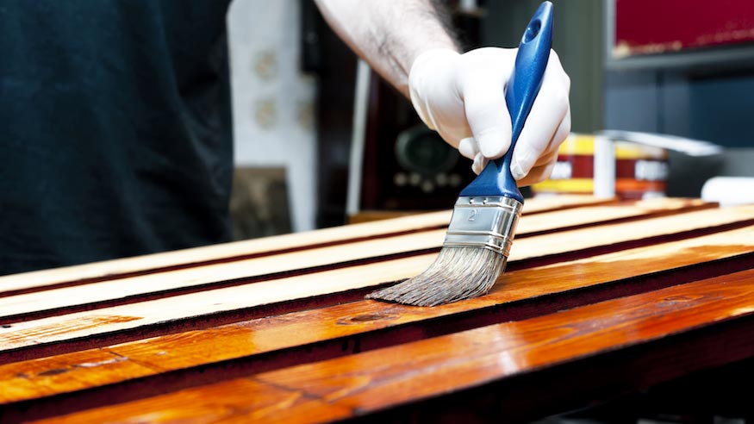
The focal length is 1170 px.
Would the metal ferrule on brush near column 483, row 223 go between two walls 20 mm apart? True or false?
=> False
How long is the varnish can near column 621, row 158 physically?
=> 134 mm
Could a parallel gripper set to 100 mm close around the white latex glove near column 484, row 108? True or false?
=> True
